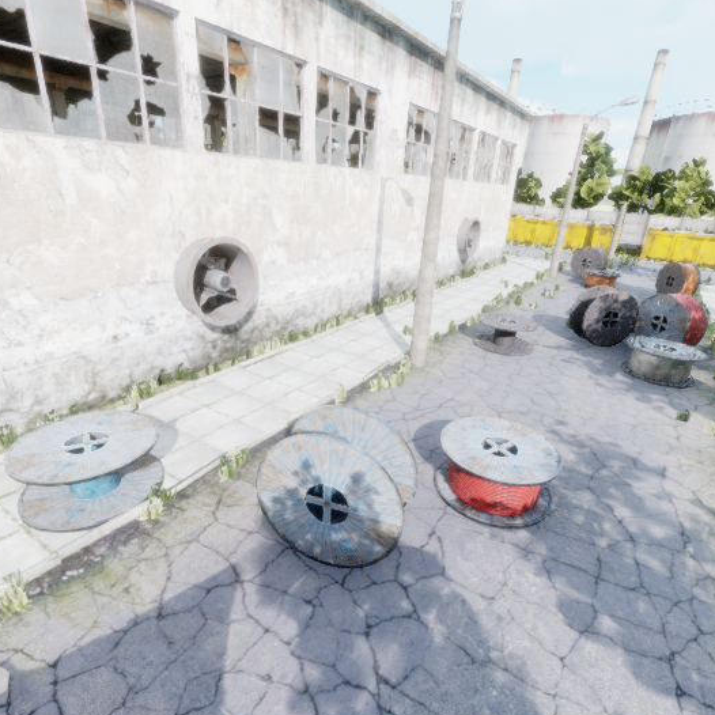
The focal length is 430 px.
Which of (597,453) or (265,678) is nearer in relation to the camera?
(265,678)

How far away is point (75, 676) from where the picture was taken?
466 cm

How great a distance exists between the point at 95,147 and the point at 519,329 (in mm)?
12149

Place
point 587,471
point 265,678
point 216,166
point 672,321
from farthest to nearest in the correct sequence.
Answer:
point 672,321 > point 216,166 > point 587,471 > point 265,678

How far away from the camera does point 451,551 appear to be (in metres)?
6.43

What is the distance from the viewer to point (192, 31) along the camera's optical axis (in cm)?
955

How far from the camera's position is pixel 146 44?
790 inches

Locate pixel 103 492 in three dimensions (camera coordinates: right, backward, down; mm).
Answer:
(-4116, -7197, 2212)

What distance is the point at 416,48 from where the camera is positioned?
16.7 metres

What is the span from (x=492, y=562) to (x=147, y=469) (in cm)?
602

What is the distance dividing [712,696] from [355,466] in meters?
4.70

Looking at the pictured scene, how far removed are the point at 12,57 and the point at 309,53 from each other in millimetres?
18343

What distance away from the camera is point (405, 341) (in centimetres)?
1505

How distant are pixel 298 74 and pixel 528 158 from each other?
2900 inches

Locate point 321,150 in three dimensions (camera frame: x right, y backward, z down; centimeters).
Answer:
(-316, -3930, -1846)

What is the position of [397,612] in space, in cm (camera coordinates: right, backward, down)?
(52, -547, 325)

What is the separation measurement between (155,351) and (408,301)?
1203cm

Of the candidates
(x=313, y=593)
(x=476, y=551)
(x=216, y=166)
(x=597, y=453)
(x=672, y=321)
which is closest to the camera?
(x=313, y=593)

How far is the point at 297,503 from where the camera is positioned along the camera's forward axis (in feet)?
19.4

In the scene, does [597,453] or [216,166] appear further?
[216,166]

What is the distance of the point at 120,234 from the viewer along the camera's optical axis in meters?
9.34

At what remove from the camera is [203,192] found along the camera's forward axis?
10700 millimetres

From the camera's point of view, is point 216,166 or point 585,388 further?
point 585,388
